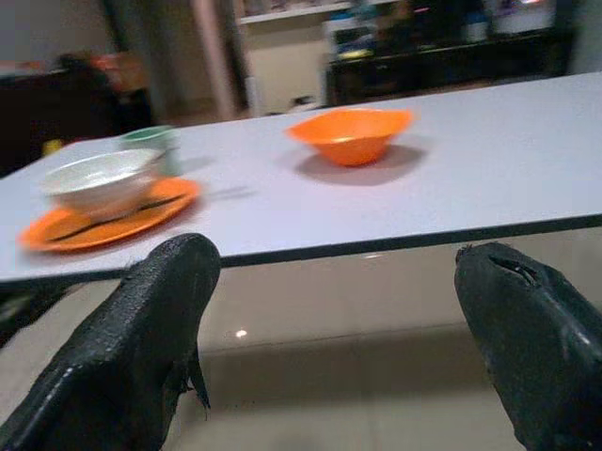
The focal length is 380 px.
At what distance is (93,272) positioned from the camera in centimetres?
38.3

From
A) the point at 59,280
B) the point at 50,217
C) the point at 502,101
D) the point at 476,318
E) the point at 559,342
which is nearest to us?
the point at 559,342

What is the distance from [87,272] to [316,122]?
413mm

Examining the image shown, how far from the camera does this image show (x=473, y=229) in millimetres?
360

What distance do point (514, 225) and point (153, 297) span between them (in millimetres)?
364

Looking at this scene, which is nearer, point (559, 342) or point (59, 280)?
point (559, 342)

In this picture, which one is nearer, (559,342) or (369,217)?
(559,342)

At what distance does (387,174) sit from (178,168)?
37.6 cm

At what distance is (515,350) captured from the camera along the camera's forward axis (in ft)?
0.234

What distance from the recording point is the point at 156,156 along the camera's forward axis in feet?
1.642

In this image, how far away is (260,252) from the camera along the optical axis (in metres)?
0.374

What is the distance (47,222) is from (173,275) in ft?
1.636

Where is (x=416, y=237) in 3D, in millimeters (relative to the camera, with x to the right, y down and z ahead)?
(101, 10, 355)

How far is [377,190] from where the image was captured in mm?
476

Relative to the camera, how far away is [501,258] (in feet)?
0.287

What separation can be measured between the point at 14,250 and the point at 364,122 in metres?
0.528

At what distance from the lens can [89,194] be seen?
1.397 feet

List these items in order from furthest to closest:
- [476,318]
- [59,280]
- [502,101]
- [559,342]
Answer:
[502,101], [59,280], [476,318], [559,342]

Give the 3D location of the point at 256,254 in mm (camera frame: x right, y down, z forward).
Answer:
(-48, 27, 373)

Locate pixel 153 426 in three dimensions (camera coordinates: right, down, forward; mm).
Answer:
(-27, 35, 67)

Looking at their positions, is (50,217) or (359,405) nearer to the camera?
(50,217)

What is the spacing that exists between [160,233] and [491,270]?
0.409 m

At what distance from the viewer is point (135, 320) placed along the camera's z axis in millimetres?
63
